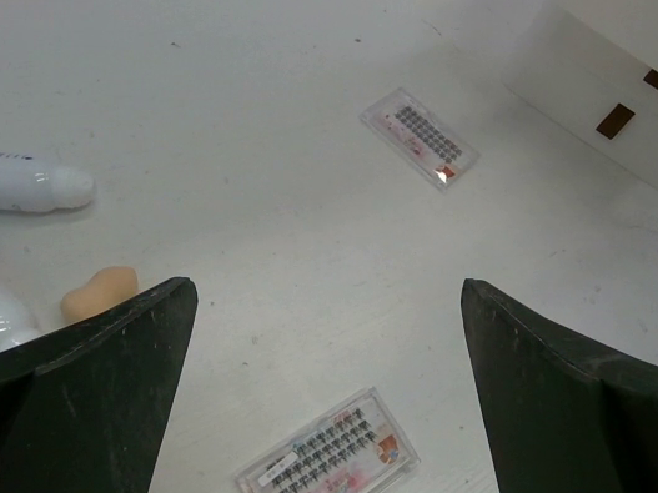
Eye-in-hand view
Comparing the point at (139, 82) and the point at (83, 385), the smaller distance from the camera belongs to the point at (83, 385).
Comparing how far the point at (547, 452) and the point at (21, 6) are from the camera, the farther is the point at (21, 6).
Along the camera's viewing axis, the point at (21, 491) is 0.075 m out.
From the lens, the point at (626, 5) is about 0.378 m away.
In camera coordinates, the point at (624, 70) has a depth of 0.476 m.
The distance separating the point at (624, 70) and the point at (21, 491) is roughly 0.570 m.
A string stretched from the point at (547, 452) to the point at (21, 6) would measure 0.613 m.
